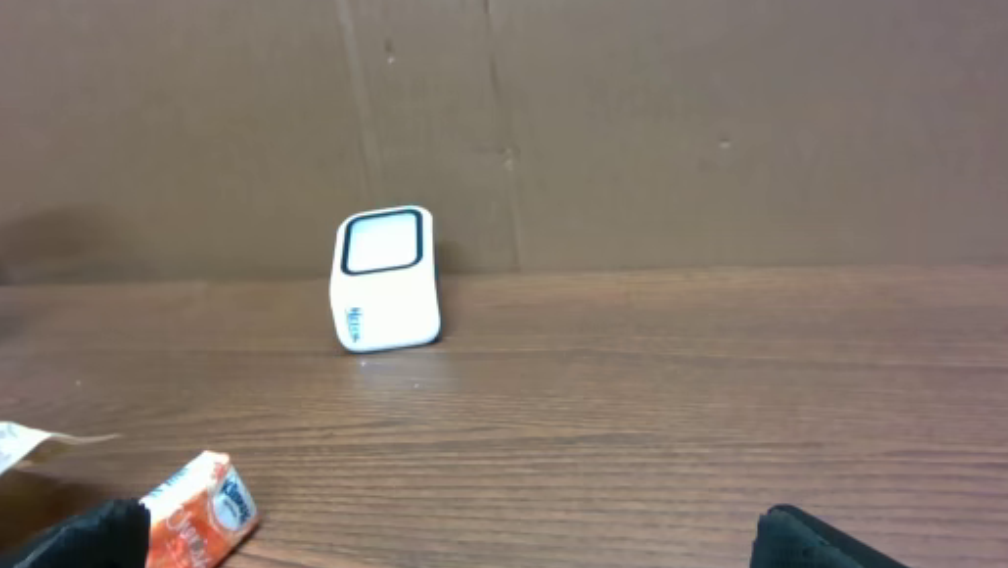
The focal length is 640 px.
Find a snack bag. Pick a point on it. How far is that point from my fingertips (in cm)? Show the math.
Where the fingertips would meet: pixel (451, 534), depth ≈ 9.5 cm
Snack bag: pixel (204, 512), depth ≈ 33.6 cm
Forward = object depth - fingertip depth = 33.6 - 9.5 = 24.1 cm
Right of the fingertips ≈ -13.2 cm
Down from the fingertips ≈ 7.8 cm
Distance = sqrt(forward^2 + right^2 + down^2) = sqrt(24.1^2 + (-13.2)^2 + 7.8^2) = 28.6 cm
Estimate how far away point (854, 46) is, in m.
0.480
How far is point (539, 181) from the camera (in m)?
0.605
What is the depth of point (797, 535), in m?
0.083
